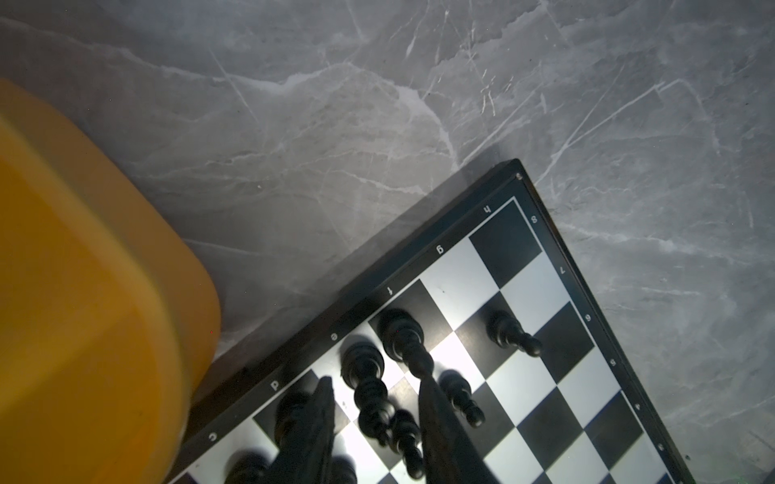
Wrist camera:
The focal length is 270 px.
Taking the black pawn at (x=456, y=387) as reference, the board at (x=574, y=427) appears on the right side in the photo.
The black chessman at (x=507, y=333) is out of line with the gripper, and to fix that it must be moved in the image to the left.
The board at (x=574, y=427) is the target; the vertical direction the black chessman needs to travel in the image is down.
